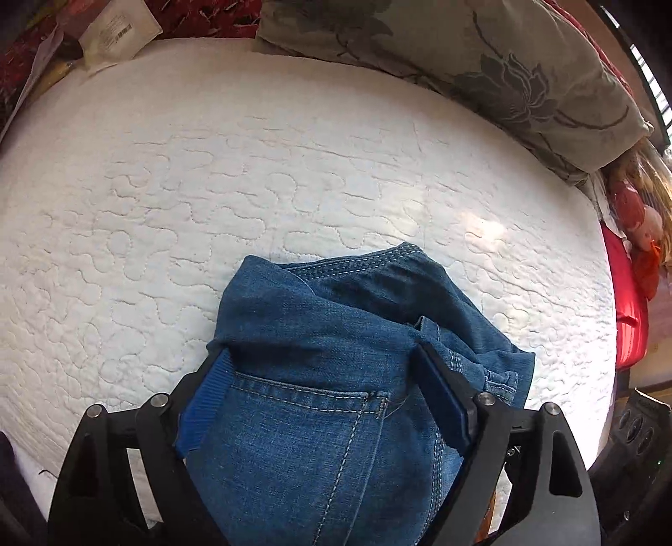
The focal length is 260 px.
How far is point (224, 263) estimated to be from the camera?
0.461 feet

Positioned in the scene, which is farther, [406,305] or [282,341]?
[406,305]

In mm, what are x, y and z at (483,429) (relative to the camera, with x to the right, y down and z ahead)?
(43, 42, 53)

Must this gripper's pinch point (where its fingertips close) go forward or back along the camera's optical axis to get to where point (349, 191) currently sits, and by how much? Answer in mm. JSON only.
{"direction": "forward", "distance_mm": 39}

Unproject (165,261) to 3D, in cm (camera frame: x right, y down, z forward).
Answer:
(-9.6, -0.9, 13.3)

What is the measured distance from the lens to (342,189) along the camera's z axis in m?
0.17

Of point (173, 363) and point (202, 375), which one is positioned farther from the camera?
point (173, 363)

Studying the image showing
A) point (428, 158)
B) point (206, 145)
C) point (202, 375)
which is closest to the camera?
point (202, 375)

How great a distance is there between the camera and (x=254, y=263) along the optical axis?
0.380 feet

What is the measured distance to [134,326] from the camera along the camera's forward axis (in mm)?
118

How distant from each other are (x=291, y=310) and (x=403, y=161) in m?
0.16

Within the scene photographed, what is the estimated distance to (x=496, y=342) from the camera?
14.7 centimetres

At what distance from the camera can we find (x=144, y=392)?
0.11 metres

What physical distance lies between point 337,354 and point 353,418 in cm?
2.8

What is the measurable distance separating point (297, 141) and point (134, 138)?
14.6 centimetres

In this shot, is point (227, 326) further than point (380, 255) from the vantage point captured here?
No

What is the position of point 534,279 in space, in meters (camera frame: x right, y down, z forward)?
(0.208, 0.003, 0.196)

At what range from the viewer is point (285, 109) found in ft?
0.61

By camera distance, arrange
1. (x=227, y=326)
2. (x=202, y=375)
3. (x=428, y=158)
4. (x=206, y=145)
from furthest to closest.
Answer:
(x=428, y=158) > (x=206, y=145) > (x=227, y=326) > (x=202, y=375)

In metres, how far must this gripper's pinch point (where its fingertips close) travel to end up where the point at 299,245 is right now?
0.06

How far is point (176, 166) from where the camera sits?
15.2 cm

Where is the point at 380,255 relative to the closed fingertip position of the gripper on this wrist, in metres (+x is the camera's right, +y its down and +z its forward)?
(0.029, -0.046, 0.003)

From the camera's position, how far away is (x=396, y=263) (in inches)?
5.18

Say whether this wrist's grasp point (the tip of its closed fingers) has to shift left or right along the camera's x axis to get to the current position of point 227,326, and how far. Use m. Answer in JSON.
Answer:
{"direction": "left", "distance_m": 0.042}

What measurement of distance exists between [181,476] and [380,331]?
3.54 inches

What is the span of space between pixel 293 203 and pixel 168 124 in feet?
0.46

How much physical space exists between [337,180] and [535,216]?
249 mm
